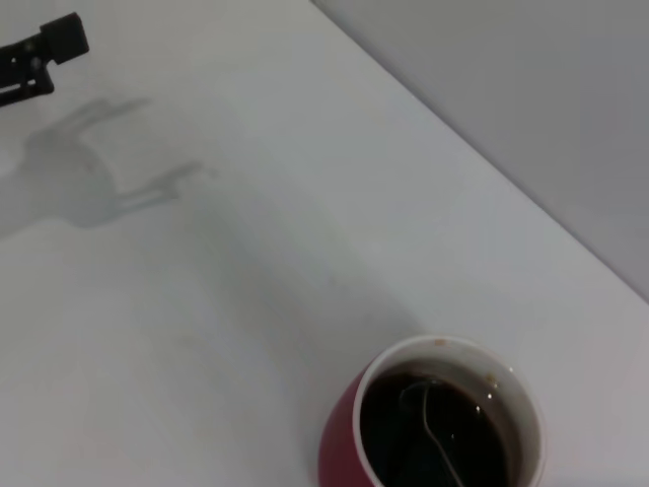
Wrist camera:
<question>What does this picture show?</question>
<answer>A cup that is dark pink outside and white inside, holding dark liquid, sits on a pale surface, with part of a black gripper and its shadow at the upper left.</answer>
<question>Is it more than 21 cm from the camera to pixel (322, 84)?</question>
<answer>Yes.</answer>
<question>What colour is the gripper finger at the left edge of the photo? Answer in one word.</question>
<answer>Black</answer>
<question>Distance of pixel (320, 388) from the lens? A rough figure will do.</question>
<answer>34 cm.</answer>
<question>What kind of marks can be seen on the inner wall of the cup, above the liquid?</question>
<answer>There are a few small brownish spots on the inner wall of the cup.</answer>
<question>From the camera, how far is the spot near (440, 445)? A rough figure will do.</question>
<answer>29 cm.</answer>
